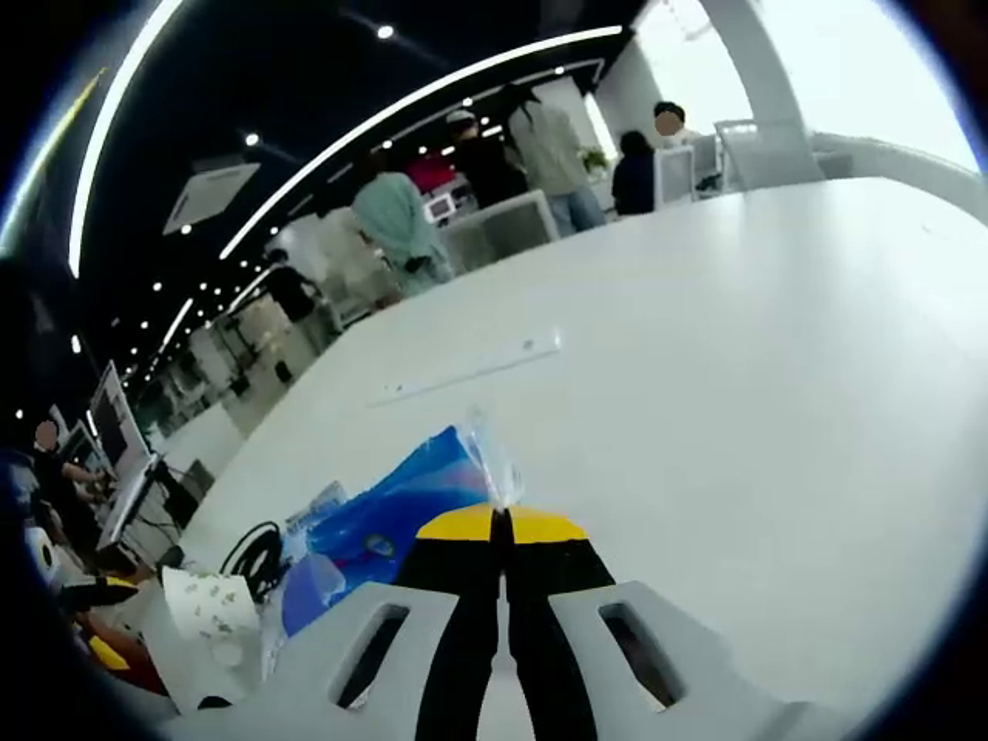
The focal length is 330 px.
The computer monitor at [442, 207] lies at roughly two thousand eight hundred thirty-one millimetres from the camera.
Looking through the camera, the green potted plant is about two thousand eight hundred fifteen millimetres away.
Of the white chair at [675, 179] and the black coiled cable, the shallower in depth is the black coiled cable.
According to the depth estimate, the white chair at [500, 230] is one thousand one hundred sixty millimetres from the camera.
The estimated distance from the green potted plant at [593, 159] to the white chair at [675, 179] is one thousand eight hundred twenty-four millimetres.
